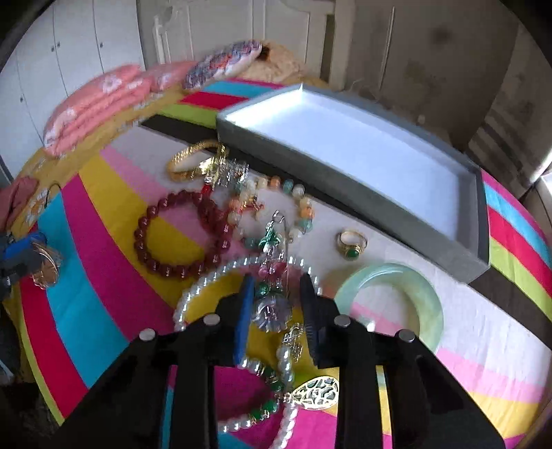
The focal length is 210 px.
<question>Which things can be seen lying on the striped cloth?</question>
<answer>Beaded bracelets, a pearl strand, a ring, a pale green bangle, other jewelry and a grey-rimmed white tray are on the cloth.</answer>
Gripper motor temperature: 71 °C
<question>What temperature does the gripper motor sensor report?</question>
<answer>The gripper motor temperature is 71 °C.</answer>
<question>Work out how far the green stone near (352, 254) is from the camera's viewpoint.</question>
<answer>about 13.9 centimetres</answer>
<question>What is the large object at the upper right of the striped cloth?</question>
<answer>A white tray with grey sides</answer>
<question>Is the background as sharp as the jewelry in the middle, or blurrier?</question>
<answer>Blurrier</answer>
